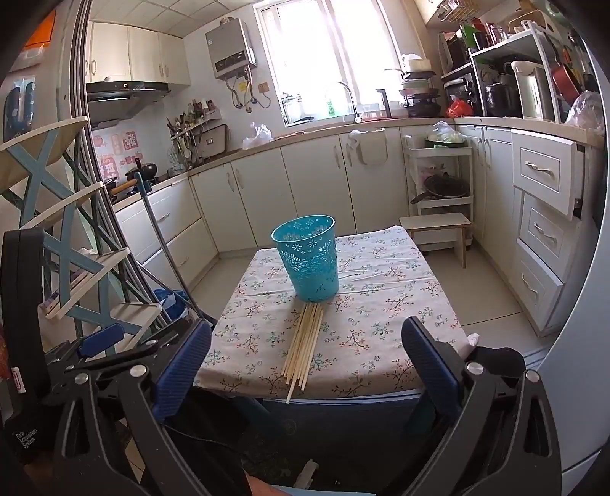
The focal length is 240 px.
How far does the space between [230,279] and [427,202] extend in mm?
1347

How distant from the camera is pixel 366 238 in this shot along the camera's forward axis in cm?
71.9

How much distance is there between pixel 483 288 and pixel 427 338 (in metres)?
1.178

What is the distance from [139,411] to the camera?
0.043 meters

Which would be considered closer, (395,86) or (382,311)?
(382,311)

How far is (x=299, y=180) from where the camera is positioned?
1.467m

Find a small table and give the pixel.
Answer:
[381, 305]

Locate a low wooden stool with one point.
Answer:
(436, 221)

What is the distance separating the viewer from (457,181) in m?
1.134

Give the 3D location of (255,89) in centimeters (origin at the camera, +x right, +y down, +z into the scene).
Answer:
(-44.7, -143.4, 163.0)

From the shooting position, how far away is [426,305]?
0.415 meters

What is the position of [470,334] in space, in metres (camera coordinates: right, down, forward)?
(0.666, 0.319, 0.750)

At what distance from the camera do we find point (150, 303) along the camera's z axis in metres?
0.510

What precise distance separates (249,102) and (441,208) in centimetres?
173.9

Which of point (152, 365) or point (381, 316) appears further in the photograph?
point (381, 316)

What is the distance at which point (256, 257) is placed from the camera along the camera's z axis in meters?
0.782

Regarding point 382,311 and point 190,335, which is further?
point 382,311

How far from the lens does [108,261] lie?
0.378 m

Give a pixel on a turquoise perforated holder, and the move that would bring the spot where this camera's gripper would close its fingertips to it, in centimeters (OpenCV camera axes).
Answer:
(309, 258), offset (0.4, -3.2, 32.9)

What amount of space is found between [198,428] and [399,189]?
4.955ft
